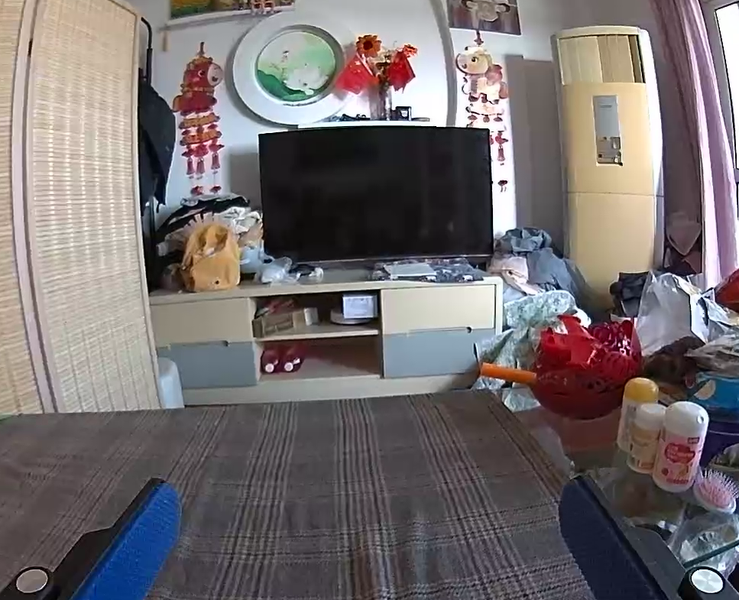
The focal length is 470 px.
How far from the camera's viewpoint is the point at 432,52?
216.7 cm

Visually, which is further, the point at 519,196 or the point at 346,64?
the point at 519,196

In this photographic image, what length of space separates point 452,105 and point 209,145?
1.220 m

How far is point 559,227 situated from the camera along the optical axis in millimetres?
2305

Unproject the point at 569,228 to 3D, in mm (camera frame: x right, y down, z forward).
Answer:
(927, -348, 2046)

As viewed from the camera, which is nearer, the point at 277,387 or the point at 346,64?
the point at 277,387

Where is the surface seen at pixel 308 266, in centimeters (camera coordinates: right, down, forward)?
(-27.3, -15.3, 210.6)

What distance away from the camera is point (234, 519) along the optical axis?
47.1 centimetres

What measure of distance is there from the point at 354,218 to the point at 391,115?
0.573m

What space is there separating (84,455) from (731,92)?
268.8cm

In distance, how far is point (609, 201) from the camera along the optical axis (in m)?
1.882

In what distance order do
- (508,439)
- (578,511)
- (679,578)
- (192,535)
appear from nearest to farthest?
(679,578) → (578,511) → (192,535) → (508,439)

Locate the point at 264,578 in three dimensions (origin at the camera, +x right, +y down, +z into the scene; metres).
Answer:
(-0.099, 0.257, 0.376)

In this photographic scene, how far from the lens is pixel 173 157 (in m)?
2.154

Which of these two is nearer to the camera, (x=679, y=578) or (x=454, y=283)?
(x=679, y=578)

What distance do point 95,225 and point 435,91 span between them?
175.0cm

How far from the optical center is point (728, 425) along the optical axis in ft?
1.536

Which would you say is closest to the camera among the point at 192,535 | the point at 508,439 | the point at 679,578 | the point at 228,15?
the point at 679,578

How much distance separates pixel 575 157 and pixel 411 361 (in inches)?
47.02

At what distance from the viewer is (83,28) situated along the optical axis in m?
0.924

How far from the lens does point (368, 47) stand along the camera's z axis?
2066 mm

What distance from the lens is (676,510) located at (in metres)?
0.450

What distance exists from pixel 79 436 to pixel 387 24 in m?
2.270
